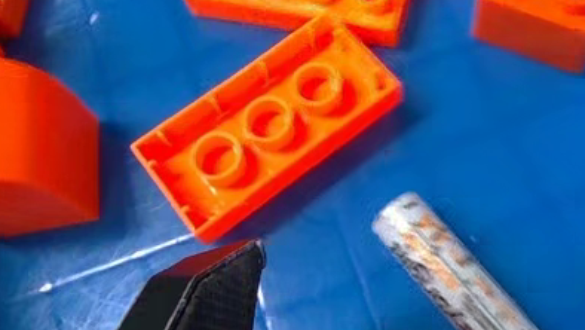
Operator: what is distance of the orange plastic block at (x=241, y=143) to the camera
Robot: 144 millimetres or so.
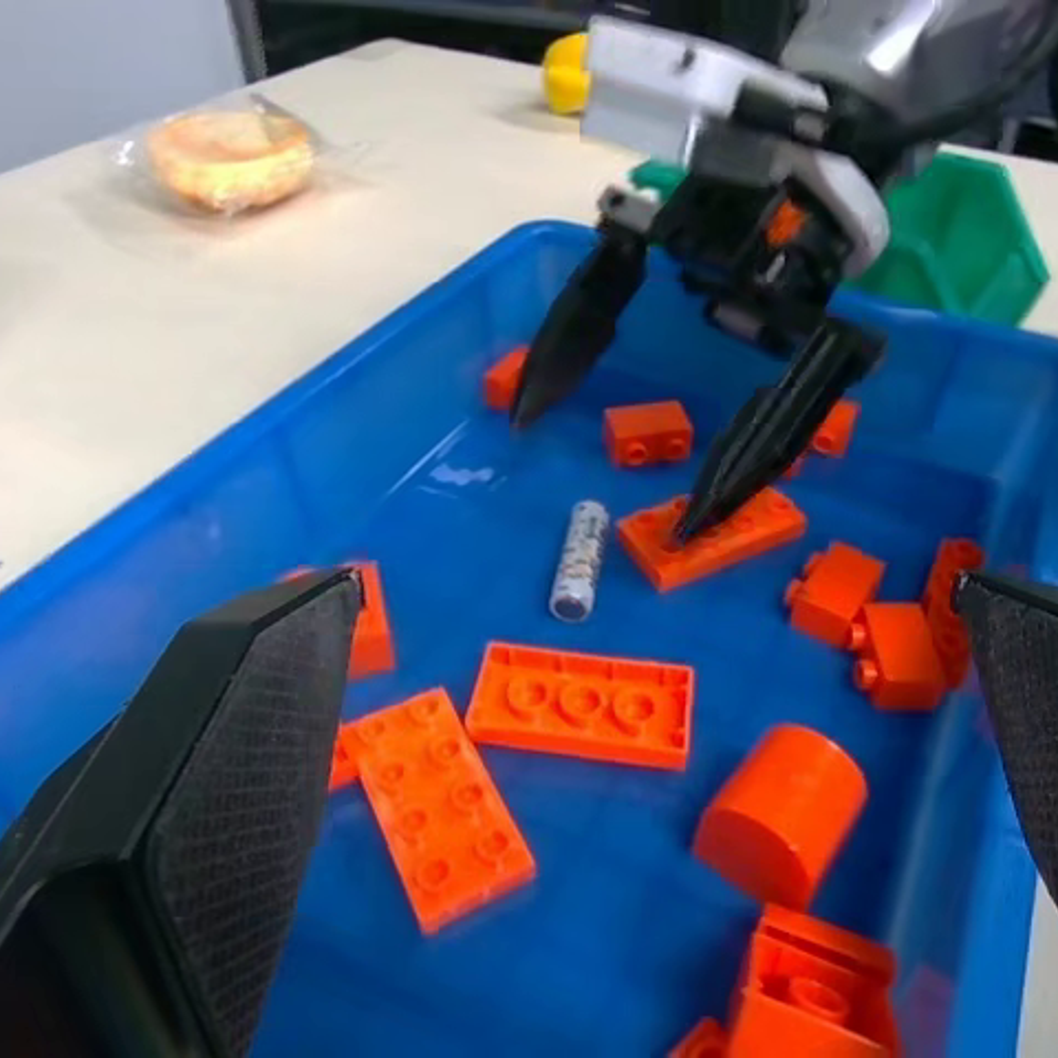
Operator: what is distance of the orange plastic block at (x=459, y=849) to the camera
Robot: 212 millimetres or so.
